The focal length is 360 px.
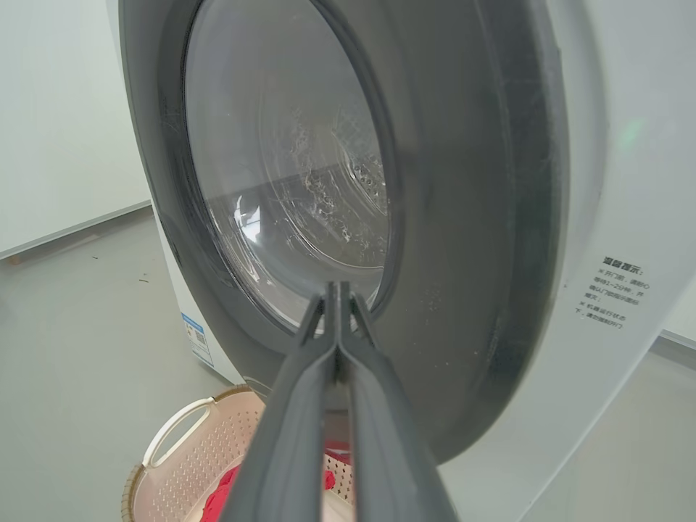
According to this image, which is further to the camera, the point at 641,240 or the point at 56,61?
the point at 56,61

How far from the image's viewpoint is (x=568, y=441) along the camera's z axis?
25.9 cm

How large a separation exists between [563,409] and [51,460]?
0.634m

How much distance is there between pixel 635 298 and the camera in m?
0.199

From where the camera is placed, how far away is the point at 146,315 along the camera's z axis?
2.385 ft

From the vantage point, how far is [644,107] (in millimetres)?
164

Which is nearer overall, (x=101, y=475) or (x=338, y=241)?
(x=338, y=241)

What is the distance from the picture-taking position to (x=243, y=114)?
34.5cm

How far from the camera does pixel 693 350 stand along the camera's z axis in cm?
70.2

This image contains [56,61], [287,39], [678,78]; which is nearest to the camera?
[678,78]

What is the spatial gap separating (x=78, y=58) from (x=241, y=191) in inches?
28.87

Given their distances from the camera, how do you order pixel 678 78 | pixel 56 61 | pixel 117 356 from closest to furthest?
pixel 678 78 → pixel 117 356 → pixel 56 61

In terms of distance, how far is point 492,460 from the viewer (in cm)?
30.8

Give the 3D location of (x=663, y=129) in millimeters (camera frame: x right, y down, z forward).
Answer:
(142, -60, 164)

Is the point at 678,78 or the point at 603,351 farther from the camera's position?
the point at 603,351

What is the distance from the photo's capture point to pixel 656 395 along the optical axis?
70.3 cm

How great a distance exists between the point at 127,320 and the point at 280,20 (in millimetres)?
672

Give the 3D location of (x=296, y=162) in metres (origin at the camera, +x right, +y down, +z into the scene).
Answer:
(-0.052, -0.098, 0.353)

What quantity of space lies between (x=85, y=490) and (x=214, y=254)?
1.231 feet

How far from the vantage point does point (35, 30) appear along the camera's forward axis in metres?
0.684

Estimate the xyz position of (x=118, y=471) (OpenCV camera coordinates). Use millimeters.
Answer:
(-321, 296, 466)

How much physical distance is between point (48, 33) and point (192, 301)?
2.382 ft

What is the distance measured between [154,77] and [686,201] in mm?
410
